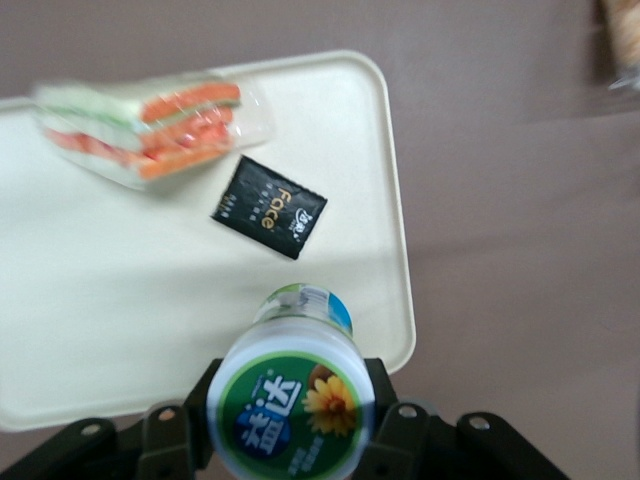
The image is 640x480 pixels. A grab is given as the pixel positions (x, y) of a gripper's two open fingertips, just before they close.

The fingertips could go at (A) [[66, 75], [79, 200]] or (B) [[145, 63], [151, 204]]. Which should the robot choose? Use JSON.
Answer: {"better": "B", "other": "off_balance"}

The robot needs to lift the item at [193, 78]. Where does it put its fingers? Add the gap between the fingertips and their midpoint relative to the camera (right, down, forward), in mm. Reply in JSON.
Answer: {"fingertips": [[112, 74], [123, 200]], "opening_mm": 77, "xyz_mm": [-130, -64, 242]}

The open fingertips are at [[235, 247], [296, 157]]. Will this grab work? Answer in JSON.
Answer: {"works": true}

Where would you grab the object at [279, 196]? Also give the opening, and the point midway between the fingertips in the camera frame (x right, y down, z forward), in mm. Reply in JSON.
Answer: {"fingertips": [[251, 247], [292, 164]], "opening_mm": 76, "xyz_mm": [-43, -27, 313]}

